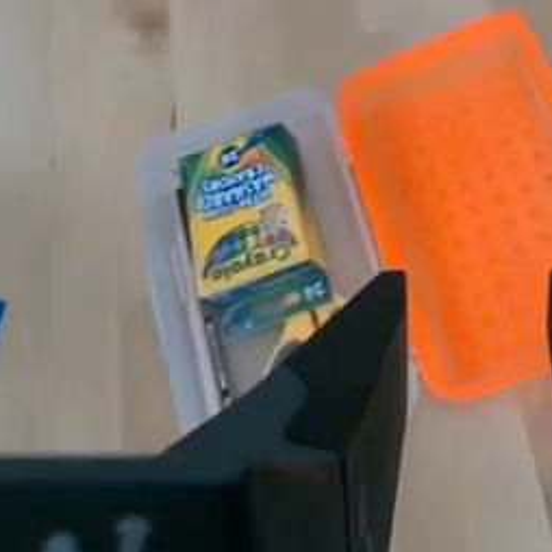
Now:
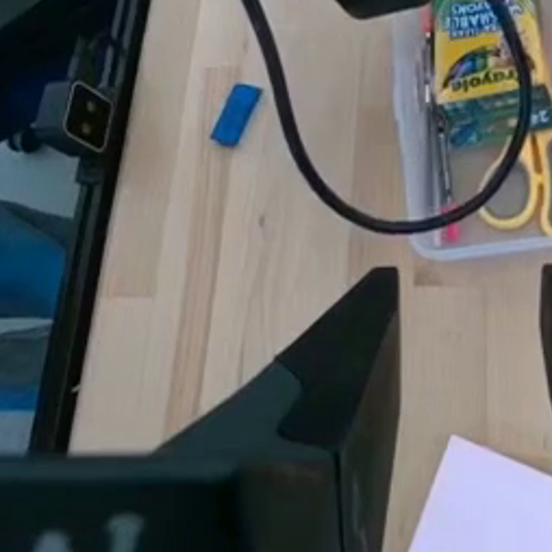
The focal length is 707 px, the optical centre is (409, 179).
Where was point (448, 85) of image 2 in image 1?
[208, 275]
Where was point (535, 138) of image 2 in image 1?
[314, 312]
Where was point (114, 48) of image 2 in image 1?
out of view
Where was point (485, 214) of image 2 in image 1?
hidden
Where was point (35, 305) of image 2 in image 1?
out of view
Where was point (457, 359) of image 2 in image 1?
out of view
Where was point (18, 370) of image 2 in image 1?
out of view
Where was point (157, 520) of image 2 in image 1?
on the gripper
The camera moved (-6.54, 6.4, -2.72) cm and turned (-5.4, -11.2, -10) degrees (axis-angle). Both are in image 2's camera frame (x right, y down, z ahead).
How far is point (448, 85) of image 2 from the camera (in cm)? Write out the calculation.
Match in image 1: (208, 275)
Lens distortion: small
Without the rotation = (208, 275) rotated by (5.4, 11.2, 10) degrees = (344, 183)
Parallax in x = 344 - 448 = -104 px
Pixels from centre = 344 - 409 = -65 px
Depth = (focal length * move right - pixels from centre * move ahead) / parallax = (707 * (-6.54) - (-65) * (-2.72)) / (-104) = (-4623.78 - 176.8) / (-104) = -4800.58 / (-104) = 46.2 cm
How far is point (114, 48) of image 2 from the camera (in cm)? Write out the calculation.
Match in image 1: out of view, so can't triangulate
Depth ~ 57.3 cm
